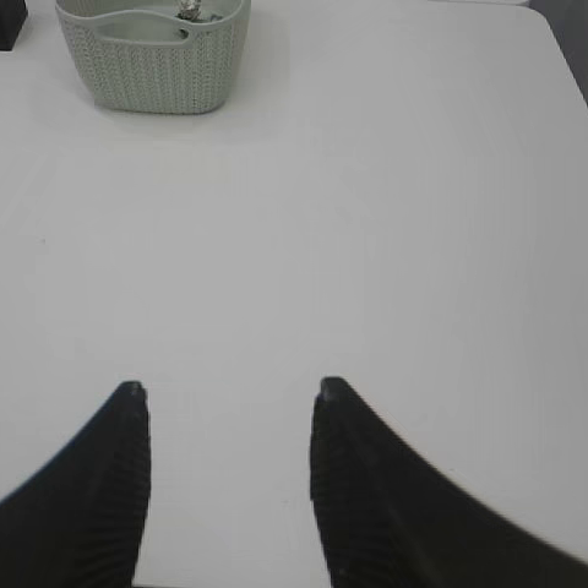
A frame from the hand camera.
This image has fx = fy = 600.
sensor-to-basket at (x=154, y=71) distance - 0.48 meters
the basket horizontal offset from tool tip - left: 0.05 meters
